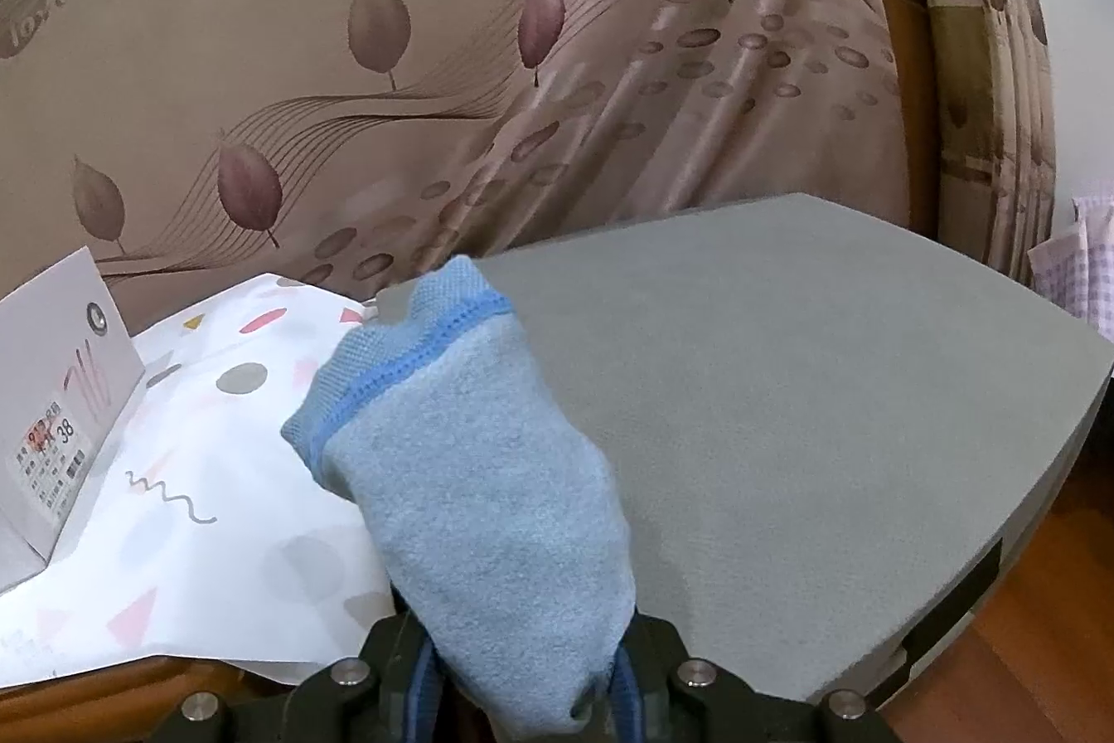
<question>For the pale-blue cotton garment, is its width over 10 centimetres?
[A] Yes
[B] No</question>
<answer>[B] No</answer>
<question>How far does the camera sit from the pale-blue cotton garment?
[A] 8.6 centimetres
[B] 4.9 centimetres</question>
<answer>[A] 8.6 centimetres</answer>
